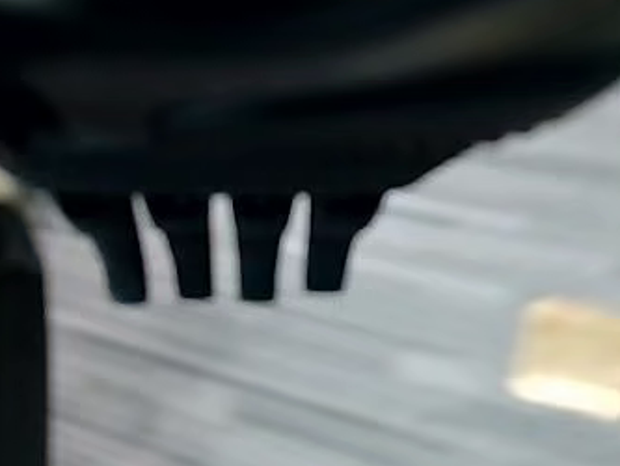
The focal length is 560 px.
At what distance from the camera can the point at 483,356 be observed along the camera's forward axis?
642mm

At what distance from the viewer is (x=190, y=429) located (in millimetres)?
663

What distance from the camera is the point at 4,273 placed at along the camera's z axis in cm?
7.1

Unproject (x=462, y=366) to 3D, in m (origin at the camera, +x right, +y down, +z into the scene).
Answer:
(0.172, 0.152, 0.641)

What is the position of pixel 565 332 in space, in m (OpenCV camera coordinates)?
(0.279, 0.112, 0.638)

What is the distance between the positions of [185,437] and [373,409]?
23.4 centimetres

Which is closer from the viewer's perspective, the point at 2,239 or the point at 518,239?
the point at 2,239

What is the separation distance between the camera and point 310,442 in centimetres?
63.1

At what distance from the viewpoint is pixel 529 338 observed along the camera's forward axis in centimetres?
64.2

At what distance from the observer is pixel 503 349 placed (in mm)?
641

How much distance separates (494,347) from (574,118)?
12.58 inches

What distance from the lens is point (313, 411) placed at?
64.8cm

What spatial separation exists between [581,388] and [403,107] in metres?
0.63

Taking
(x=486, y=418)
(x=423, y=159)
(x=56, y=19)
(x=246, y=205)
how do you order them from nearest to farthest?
(x=56, y=19)
(x=423, y=159)
(x=246, y=205)
(x=486, y=418)

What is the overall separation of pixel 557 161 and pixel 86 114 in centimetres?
75.8

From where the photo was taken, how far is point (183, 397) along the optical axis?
2.243 feet

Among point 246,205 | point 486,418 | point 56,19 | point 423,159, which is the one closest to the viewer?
point 56,19

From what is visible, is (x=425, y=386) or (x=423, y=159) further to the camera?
(x=425, y=386)

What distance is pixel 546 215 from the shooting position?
0.71 meters

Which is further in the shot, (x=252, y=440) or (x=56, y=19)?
(x=252, y=440)

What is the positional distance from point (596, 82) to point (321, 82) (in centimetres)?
3.3

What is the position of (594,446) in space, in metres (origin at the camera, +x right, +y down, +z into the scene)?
(0.288, 0.218, 0.577)

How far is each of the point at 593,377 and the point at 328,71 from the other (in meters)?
0.64
